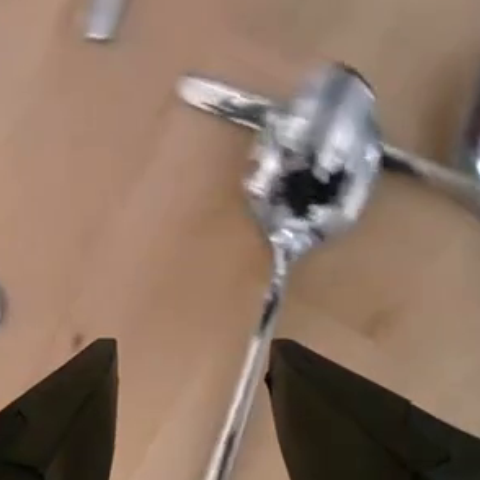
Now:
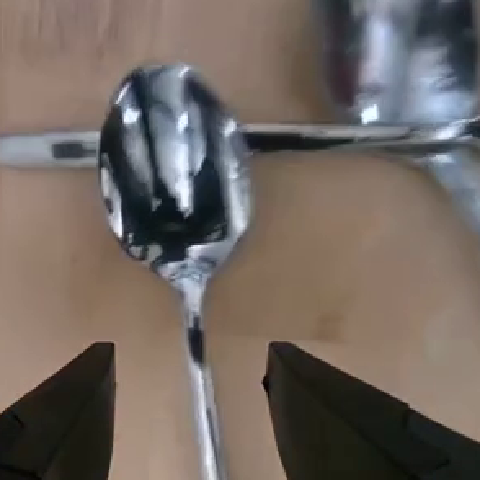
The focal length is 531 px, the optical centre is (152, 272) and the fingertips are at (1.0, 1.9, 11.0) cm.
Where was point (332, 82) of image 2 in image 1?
[465, 132]
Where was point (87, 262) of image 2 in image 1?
[210, 205]
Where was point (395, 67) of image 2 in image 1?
out of view
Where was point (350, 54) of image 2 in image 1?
out of view
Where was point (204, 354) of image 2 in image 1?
[270, 320]
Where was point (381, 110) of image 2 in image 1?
out of view
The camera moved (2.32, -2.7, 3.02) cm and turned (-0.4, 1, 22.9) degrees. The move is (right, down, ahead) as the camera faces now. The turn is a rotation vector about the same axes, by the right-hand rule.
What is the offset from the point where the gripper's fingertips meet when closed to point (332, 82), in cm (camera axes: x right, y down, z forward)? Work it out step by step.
Same point in image 1: (465, 132)
Lens distortion: small
Without the rotation = (465, 132) rotated by (0.4, -1, -22.9) degrees = (375, 21)
Shift in y = 21 - 82 = -61 px
Pixels from centre = 21 - 272 = -251 px
Depth = (focal length × move down - pixels from centre × move ahead) / shift = (531 × (-2.7) - (-251) × 3.02) / (-61) = (-1433.7 - (-758.02)) / (-61) = -675.68 / (-61) = 11.1 cm
Right of the camera = (x - centre x) × depth / focal length = (332 - 152) × 11.1 / 531 = 3.8 cm
Down from the camera = (y - centre y) × depth / focal length = (82 - 272) × 11.1 / 531 = -4.0 cm
Offset = (right, down, depth) - fingertips = (3.8, -4.0, 11.1) - (1.0, 1.9, 11.0) = (2.8, -5.9, 0.1) cm
Between the fingers? no
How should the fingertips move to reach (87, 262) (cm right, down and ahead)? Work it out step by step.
Same point in image 1: (210, 205)
Lens distortion: small
Without the rotation = (210, 205) rotated by (0.4, -1, -22.9) degrees = (170, 186)
Shift in x = 170 - 87 = 83 px
Pixels from centre = 170 - 152 = 18 px
Depth = (focal length × move right - pixels from centre × move ahead) / shift = (531 × 2.32 - 18 × 3.02) / 83 = (1231.92 - 54.36) / 83 = 1177.56 / 83 = 14.2 cm
Right of the camera = (x - centre x) × depth / focal length = (87 - 152) × 14.2 / 531 = -1.7 cm
Down from the camera = (y - centre y) × depth / focal length = (262 - 272) × 14.2 / 531 = -0.3 cm
Offset = (right, down, depth) - fingertips = (-1.7, -0.3, 14.2) - (1.0, 1.9, 11.0) = (-2.7, -2.2, 3.2) cm
Between the fingers? no
